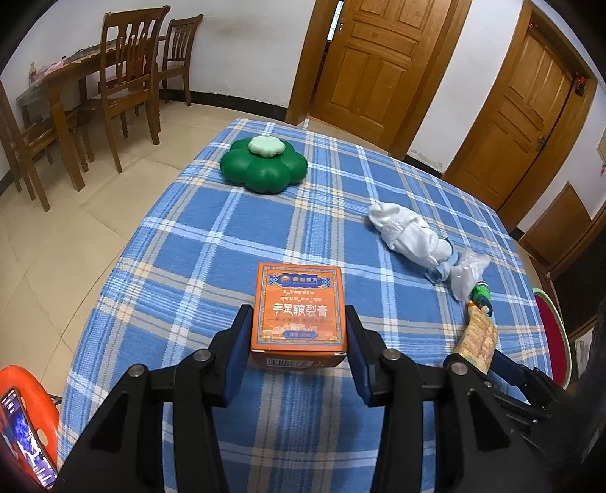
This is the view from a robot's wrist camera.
> Please determine how far apart the point at x=400, y=95 and the point at x=402, y=308 are. [cm] Answer in JSON.
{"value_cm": 187.3}
> The point at x=402, y=308 is it farther from camera than the point at x=431, y=75? Answer in JSON.
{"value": false}
> Farther one, the point at x=306, y=432 or the point at x=284, y=52? Answer in JSON.
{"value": "point at x=284, y=52"}
> What's the extra depth of the point at x=400, y=95 beyond the point at x=343, y=447, in cm? Answer in JSON.
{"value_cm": 128.5}
